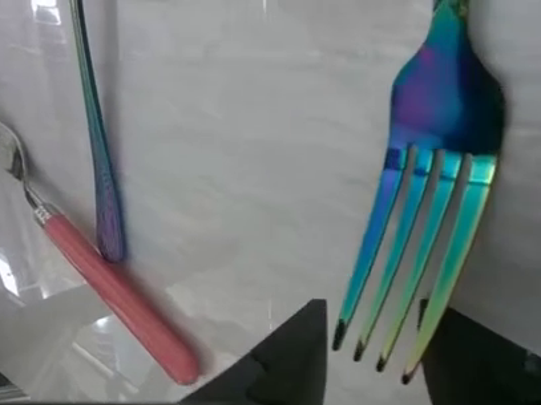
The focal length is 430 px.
sideways offset of the iridescent fork at column 433, row 199 from fingertips ... right 11 mm
Wrist-cam up/down from the gripper axis toward the iridescent fork at column 433, row 199 ... up
